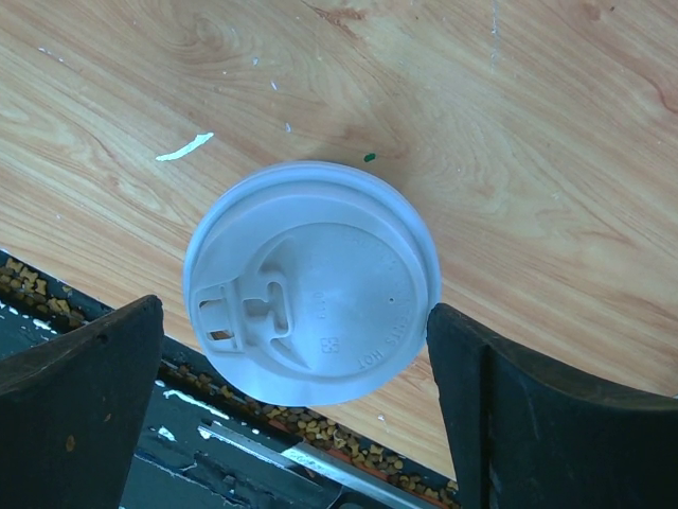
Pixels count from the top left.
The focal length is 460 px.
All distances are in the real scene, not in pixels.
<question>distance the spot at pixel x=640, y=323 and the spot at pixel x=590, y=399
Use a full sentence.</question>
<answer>The spot at pixel x=640, y=323 and the spot at pixel x=590, y=399 are 240 mm apart.</answer>
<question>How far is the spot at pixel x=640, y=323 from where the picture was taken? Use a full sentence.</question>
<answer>The distance from the camera to the spot at pixel x=640, y=323 is 268 mm.</answer>
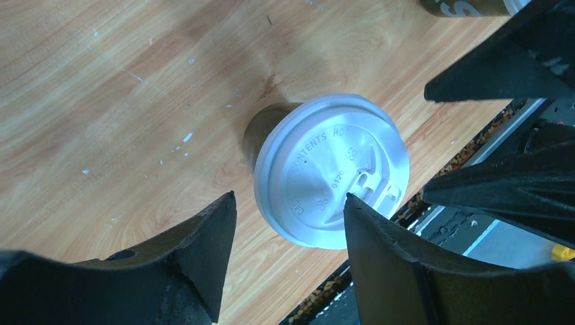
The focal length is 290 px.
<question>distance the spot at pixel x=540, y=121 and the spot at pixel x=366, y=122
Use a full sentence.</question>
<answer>The spot at pixel x=540, y=121 and the spot at pixel x=366, y=122 are 368 mm apart.</answer>
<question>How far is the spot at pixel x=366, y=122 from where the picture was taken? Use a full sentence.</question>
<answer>The distance from the camera to the spot at pixel x=366, y=122 is 147 mm.</answer>
